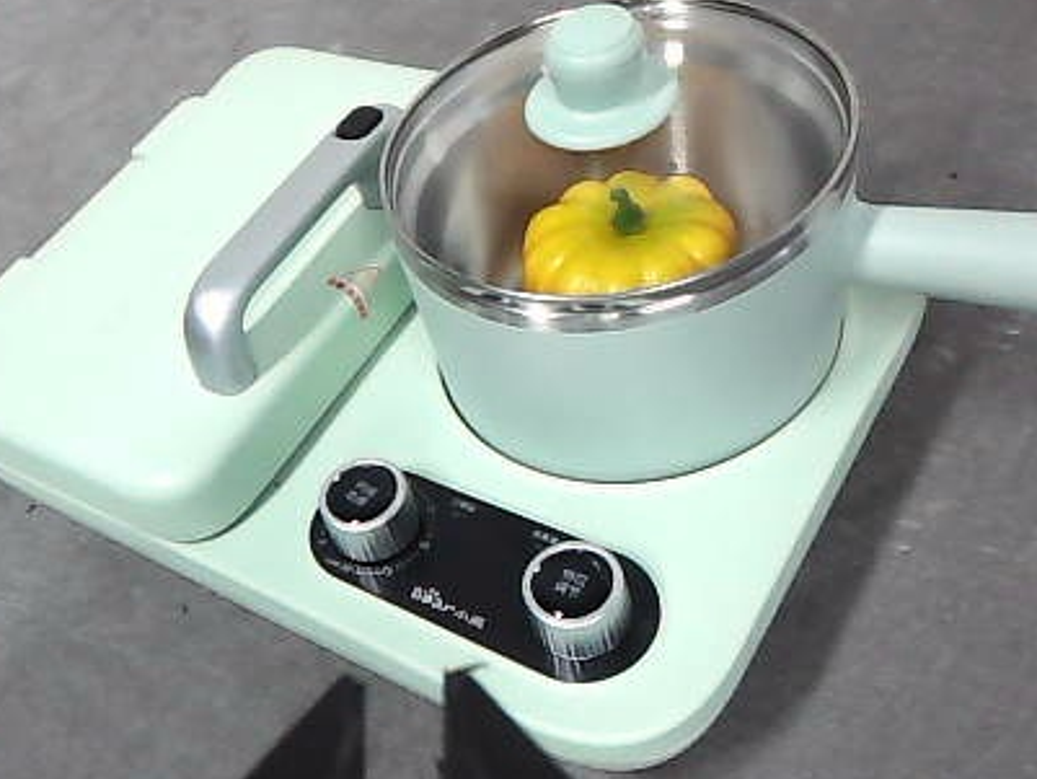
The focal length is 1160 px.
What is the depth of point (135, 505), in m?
0.432
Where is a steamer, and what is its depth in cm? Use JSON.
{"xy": [650, 350], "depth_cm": 35.8}
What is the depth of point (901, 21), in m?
0.615
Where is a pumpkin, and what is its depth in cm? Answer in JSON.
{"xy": [629, 234], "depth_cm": 41.7}
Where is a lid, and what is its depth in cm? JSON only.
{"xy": [619, 115], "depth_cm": 36.8}
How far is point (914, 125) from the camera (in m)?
0.564
